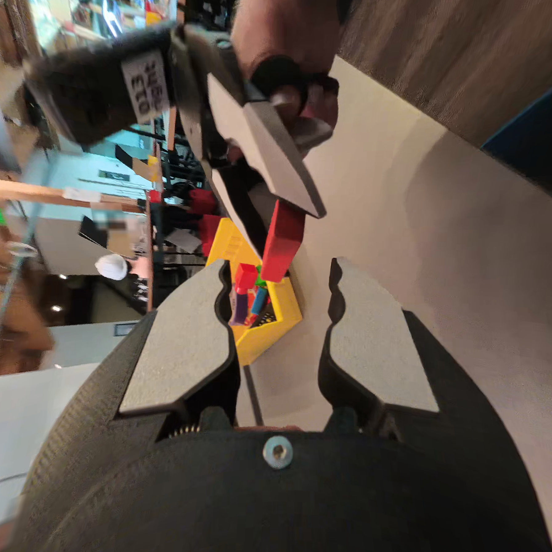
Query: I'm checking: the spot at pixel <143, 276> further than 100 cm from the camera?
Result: Yes
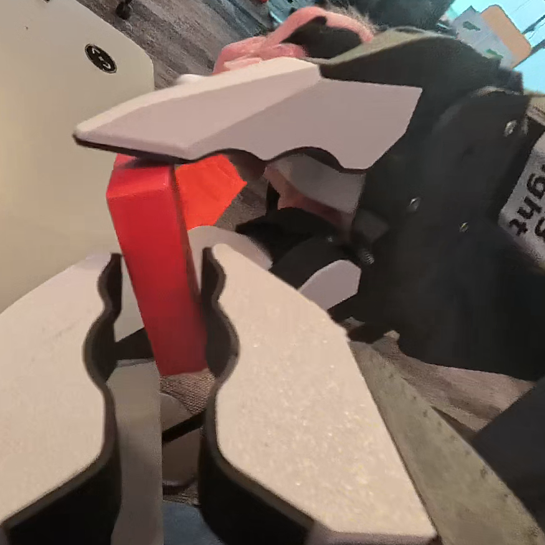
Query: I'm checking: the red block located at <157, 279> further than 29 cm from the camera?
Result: No
